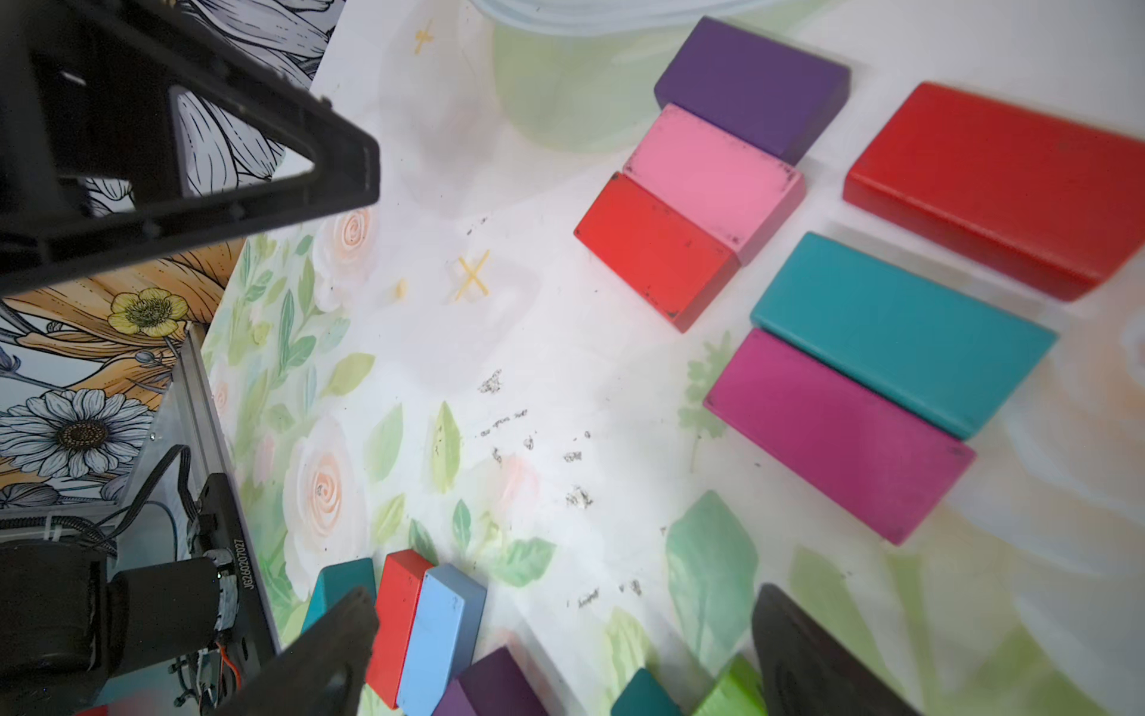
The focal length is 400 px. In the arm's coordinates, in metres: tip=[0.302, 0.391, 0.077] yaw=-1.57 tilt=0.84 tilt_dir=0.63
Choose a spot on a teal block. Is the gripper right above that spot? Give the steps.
Teal block: at (940, 351)
Spot straight below the gripper: (658, 550)
Error right in the picture ≈ 0.081 m
Error up in the picture ≈ 0.057 m
Picture right, in the arm's axes = (cos(yaw), sin(yaw)) = (cos(-1.57), sin(-1.57)) = (0.001, -1.000)
Picture up, in the arm's axes = (-sin(yaw), cos(yaw)) = (1.000, 0.001)
Move = error right × picture right + error up × picture up = 0.081 × (0.001, -1.000) + 0.057 × (1.000, 0.001) = (0.057, -0.081) m
Goal = tip + move = (0.302, 0.391) + (0.057, -0.081) = (0.359, 0.310) m
Distance to move = √(0.057² + (-0.081)²) = 0.099 m
Lined up (within 0.02 m)? 0.099 ≥ 0.02, so no
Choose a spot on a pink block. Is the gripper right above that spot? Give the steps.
Pink block: at (876, 458)
Spot straight below the gripper: (658, 550)
Error right in the picture ≈ 0.066 m
Error up in the picture ≈ 0.032 m
Picture right, in the arm's axes = (cos(yaw), sin(yaw)) = (cos(-1.57), sin(-1.57)) = (0.001, -1.000)
Picture up, in the arm's axes = (-sin(yaw), cos(yaw)) = (1.000, 0.001)
Move = error right × picture right + error up × picture up = 0.066 × (0.001, -1.000) + 0.032 × (1.000, 0.001) = (0.032, -0.066) m
Goal = tip + move = (0.302, 0.391) + (0.032, -0.066) = (0.334, 0.325) m
Distance to move = √(0.032² + (-0.066)²) = 0.073 m
Lined up (within 0.02 m)? 0.073 ≥ 0.02, so no
